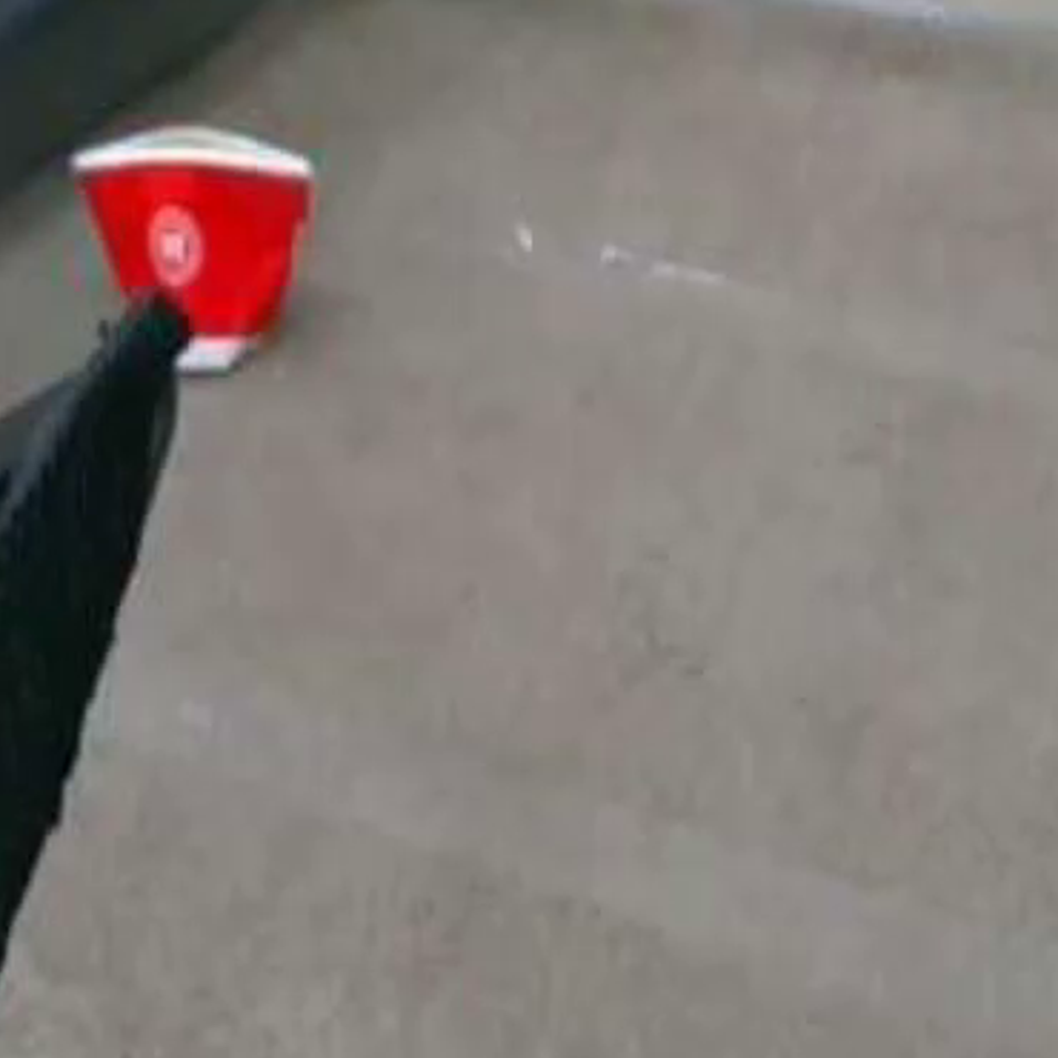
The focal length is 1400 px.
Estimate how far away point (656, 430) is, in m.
0.84
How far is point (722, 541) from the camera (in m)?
0.77
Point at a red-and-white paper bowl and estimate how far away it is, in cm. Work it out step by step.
Position in the image: (195, 238)
Opposite edges: (112, 275), (312, 198)
Span in the image = sqrt((312 - 112)^2 + (275 - 198)^2) = 214 px
Actual span: about 13.7 cm
Depth = focal length * actual span / span in the image = 1400 * 13.7 / 214 = 89.6 cm
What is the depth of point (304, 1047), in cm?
55.3
